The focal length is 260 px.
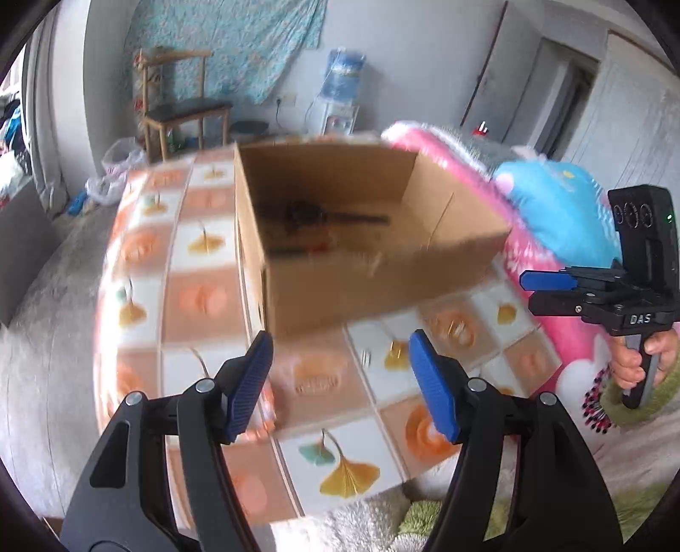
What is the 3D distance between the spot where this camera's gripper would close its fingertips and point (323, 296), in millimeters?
81

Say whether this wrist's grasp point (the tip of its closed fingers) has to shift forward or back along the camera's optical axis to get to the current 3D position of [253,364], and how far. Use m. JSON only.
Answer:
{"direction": "back", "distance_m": 0.042}

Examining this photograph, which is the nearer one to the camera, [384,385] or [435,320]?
[384,385]

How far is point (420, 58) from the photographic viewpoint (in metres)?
1.522

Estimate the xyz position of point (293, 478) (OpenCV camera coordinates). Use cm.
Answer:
(-3.9, 16.9, 16.0)

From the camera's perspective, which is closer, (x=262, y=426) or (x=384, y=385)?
(x=262, y=426)

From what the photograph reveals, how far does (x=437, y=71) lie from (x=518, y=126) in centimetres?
144.6

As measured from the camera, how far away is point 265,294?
179 mm

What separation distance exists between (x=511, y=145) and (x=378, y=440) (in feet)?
11.567

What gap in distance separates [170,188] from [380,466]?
1.652 ft

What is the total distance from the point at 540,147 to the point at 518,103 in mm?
941

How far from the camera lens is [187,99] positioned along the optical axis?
40.41 inches

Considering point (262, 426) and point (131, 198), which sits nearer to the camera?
point (262, 426)

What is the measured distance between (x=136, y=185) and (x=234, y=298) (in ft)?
1.186

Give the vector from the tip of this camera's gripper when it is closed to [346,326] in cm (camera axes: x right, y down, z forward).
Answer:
(0.5, 2.4, 14.2)

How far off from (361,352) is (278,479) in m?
0.150

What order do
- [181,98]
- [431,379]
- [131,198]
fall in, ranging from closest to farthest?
1. [431,379]
2. [131,198]
3. [181,98]

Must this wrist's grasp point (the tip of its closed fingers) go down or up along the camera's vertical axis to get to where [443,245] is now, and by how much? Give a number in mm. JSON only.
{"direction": "up", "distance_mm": 57}

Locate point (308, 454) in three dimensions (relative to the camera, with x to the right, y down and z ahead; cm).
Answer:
(-2.8, 15.3, 17.8)

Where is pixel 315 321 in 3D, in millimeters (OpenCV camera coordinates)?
(-24, 47, 238)

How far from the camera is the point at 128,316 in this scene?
0.695 feet

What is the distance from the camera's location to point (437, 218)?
1.290 ft

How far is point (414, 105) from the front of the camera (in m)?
1.877

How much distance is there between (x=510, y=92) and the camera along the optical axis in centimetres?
184.7

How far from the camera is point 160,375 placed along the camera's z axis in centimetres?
18.7

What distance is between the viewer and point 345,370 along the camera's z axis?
0.786 ft

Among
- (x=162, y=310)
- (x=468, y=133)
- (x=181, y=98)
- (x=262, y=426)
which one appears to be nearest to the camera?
(x=262, y=426)
